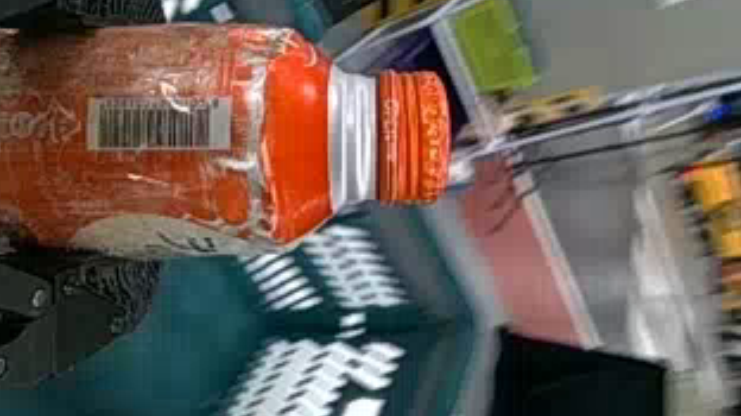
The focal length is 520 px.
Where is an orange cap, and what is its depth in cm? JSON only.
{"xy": [412, 169], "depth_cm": 14.4}
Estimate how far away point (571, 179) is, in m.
3.180
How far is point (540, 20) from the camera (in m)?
1.982
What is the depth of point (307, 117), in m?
0.134
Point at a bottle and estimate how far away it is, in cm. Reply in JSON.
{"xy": [150, 141], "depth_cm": 12.9}
